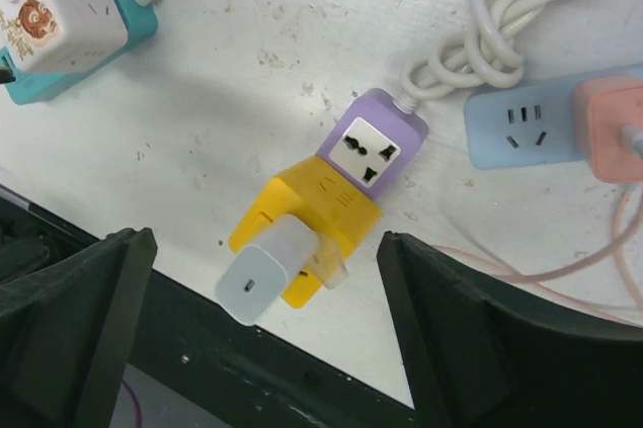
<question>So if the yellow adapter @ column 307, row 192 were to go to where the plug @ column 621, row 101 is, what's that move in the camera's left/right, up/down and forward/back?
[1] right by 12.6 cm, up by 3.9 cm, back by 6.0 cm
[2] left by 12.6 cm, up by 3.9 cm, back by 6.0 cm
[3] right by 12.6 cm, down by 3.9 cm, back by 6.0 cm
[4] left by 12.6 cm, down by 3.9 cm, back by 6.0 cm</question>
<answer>1</answer>
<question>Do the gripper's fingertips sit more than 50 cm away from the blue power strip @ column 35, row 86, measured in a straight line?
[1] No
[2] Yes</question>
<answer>1</answer>
